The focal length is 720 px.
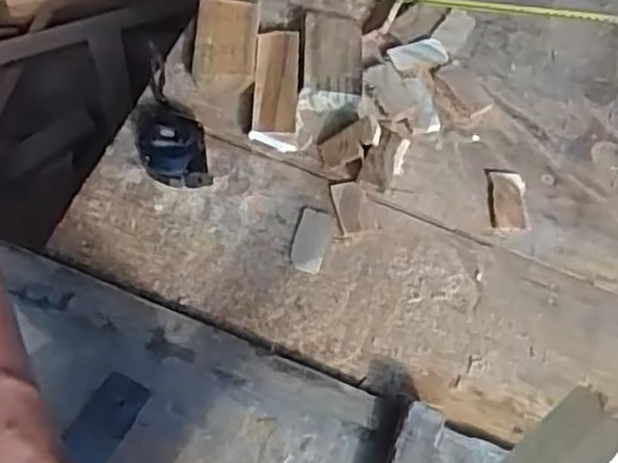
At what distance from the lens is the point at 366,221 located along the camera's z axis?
2.183 feet

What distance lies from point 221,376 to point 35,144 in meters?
1.019

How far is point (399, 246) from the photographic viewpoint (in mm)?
658

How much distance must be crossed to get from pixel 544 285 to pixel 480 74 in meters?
0.242

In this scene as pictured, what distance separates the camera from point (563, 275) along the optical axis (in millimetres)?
670

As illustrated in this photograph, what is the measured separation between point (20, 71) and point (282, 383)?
103.1cm

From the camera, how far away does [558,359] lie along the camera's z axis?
628 mm

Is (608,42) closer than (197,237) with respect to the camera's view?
No

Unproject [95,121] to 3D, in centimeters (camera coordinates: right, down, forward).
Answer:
(-42.1, -21.7, 142.2)

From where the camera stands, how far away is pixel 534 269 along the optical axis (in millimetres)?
667

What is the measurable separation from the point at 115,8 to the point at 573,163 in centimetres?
99.5

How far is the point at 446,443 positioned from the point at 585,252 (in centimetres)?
24.3

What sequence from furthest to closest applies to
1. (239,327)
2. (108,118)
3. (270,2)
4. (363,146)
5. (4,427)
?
1. (108,118)
2. (270,2)
3. (363,146)
4. (239,327)
5. (4,427)

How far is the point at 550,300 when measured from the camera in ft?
2.147

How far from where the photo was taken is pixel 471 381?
2.013 ft

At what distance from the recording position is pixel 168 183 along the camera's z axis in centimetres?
65.9

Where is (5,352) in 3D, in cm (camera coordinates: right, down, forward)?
(-15.1, 6.0, 36.0)

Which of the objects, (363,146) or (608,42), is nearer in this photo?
(363,146)

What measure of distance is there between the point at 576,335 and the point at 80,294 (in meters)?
0.433

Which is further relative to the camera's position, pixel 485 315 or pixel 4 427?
pixel 485 315

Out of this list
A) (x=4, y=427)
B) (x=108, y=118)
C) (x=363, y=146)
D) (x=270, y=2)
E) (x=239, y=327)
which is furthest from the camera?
(x=108, y=118)

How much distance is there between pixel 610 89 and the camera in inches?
30.51

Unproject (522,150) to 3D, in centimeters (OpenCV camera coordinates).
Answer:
(21.7, -8.2, 72.5)
